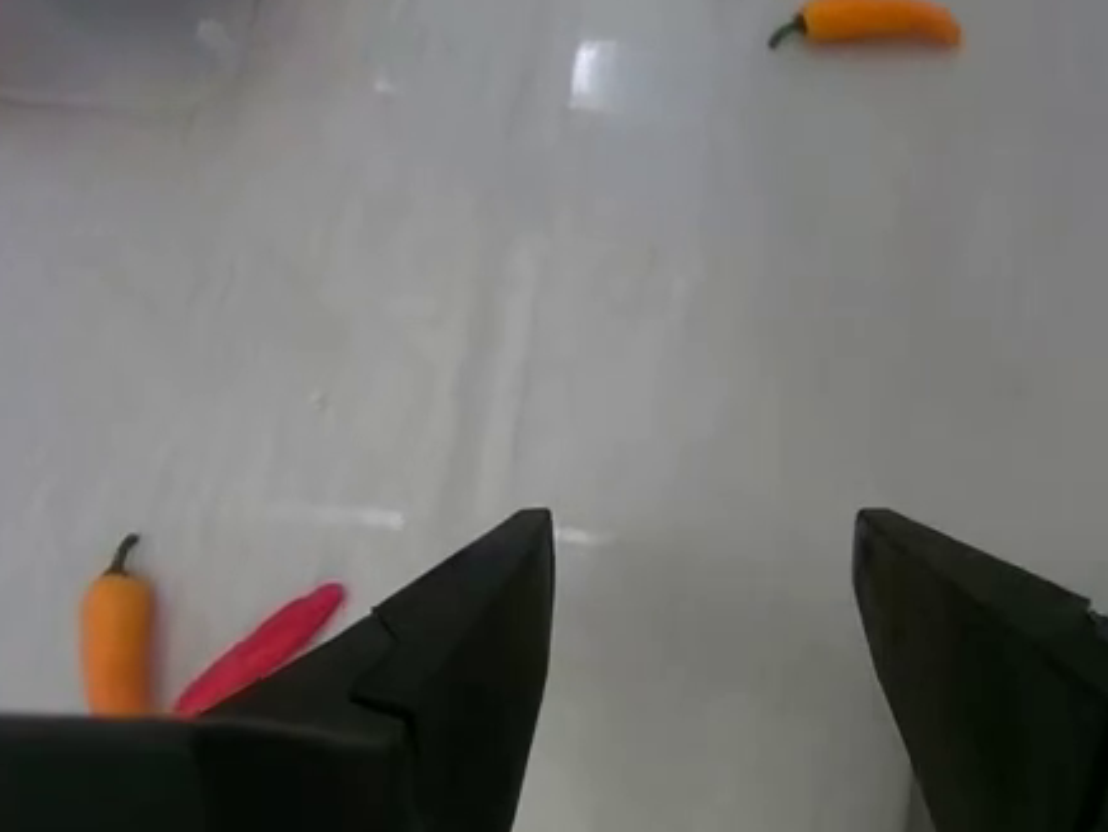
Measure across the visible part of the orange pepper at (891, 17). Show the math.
Physical size ≈ 5.4 cm
Edges: (792, 17), (954, 17)
Apparent size = 954 - 792 = 162 px
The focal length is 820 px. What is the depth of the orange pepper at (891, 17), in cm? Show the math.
Depth = focal length * physical size / apparent size = 820 * 5.4 / 162 = 27.3 cm
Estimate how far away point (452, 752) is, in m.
0.067
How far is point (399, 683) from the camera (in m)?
0.063
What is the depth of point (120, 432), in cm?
24.4
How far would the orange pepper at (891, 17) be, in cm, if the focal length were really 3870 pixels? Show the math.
Depth = focal length * physical size / apparent size = 3870 * 5.4 / 162 = 129.0 cm
